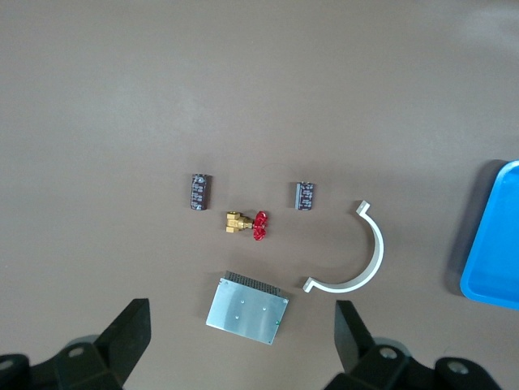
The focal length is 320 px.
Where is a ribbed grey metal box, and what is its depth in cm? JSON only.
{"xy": [247, 308], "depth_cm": 57.2}
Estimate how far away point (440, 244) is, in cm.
58.8
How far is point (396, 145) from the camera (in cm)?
55.9
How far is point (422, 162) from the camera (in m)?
0.56
